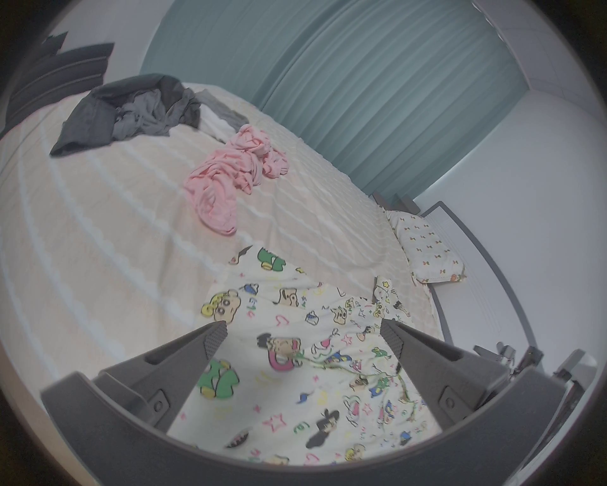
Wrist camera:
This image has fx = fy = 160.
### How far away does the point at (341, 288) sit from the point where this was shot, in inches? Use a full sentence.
The point at (341, 288) lies at roughly 13.3 inches from the camera.

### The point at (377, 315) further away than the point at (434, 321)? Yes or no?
No

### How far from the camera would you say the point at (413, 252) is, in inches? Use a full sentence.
The point at (413, 252) lies at roughly 33.8 inches from the camera.

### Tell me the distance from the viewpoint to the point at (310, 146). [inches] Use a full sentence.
The range from the camera to the point at (310, 146) is 50.8 inches.

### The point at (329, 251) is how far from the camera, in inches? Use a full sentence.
In this image, the depth of the point at (329, 251) is roughly 15.9 inches.

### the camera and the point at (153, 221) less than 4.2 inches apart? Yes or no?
No

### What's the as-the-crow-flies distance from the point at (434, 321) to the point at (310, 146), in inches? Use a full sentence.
distance from the point at (434, 321) to the point at (310, 146) is roughly 60.1 inches

